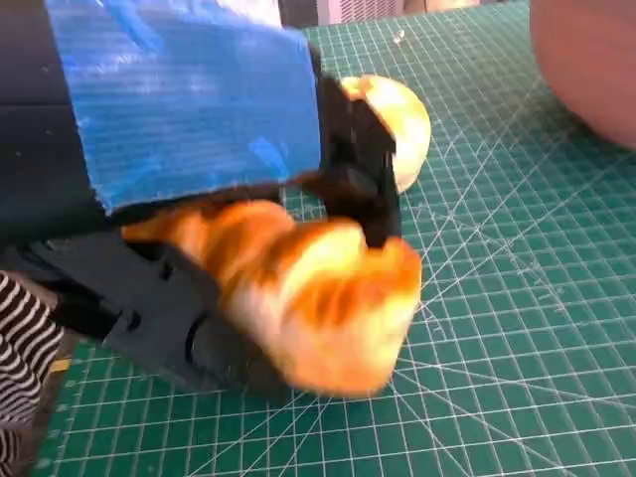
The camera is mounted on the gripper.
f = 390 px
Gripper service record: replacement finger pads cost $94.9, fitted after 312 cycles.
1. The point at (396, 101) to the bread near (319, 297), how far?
~130 millimeters.
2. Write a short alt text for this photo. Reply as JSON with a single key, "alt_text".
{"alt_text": "A black gripper with blue tape on it holds a golden-brown piece of bread above a green mat marked with a grid."}
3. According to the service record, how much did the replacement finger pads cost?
$94.9
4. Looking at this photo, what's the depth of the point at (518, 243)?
~186 millimeters.
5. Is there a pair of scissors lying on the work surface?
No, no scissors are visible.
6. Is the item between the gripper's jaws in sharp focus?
No, it's blurry.
